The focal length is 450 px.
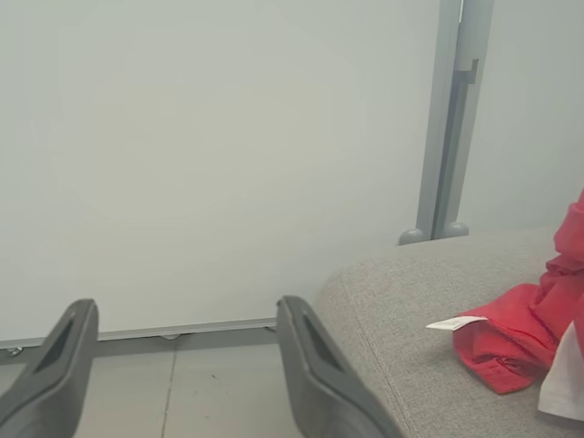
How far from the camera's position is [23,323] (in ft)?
2.574

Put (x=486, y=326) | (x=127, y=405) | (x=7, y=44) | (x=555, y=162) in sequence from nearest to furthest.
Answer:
1. (x=486, y=326)
2. (x=7, y=44)
3. (x=127, y=405)
4. (x=555, y=162)

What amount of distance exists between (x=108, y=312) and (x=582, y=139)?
86.8cm

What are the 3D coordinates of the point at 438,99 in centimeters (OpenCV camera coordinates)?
(21.6, -18.0, 77.4)

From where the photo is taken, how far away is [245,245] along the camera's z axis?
31.76 inches

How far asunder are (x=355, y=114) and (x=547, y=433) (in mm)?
552

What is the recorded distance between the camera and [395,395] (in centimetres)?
35.0

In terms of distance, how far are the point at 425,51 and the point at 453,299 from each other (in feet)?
1.461

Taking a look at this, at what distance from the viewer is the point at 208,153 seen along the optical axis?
0.730 metres

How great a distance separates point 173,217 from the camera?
29.89 inches

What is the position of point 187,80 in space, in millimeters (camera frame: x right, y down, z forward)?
(-159, -211, 681)

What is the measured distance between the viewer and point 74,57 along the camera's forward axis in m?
0.633

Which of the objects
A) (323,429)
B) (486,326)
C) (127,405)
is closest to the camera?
(323,429)

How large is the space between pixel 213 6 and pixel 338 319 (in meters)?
0.471

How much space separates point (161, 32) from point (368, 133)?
357mm

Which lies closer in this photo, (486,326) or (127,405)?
(486,326)

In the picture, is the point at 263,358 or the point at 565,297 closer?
the point at 565,297

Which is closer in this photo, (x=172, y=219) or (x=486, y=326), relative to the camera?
(x=486, y=326)

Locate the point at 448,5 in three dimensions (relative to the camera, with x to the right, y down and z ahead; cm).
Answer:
(21.1, -29.6, 72.1)

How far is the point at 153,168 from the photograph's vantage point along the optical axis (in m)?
0.720

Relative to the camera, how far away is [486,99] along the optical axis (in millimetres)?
787

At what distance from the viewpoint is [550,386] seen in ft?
0.966

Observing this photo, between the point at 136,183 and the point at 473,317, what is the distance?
0.557m
